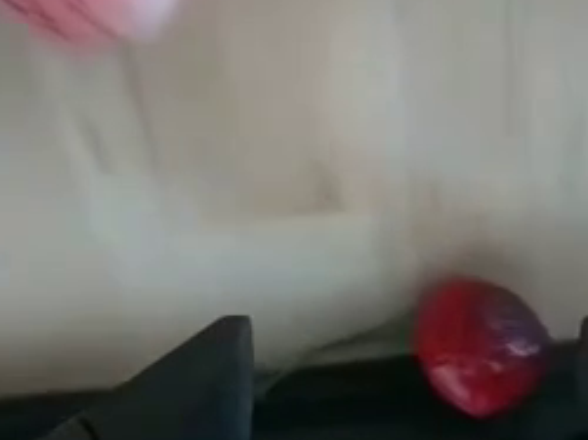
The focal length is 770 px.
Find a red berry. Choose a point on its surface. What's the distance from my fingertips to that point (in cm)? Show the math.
Where the fingertips would meet: pixel (438, 348), depth ≈ 10.9 cm
Red berry: pixel (478, 330), depth ≈ 12.9 cm
Ahead = object depth − fingertip depth = 12.9 − 10.9 = 2.0 cm
Right of the fingertips ≈ 0.9 cm
Down from the fingertips ≈ 0.0 cm
Total distance = √(ahead² + right² + down²) = √(2.0² + 0.9² + 0.0²) = 2.2 cm
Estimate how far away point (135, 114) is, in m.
0.11
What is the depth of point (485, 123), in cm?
11.9
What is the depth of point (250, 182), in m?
0.12
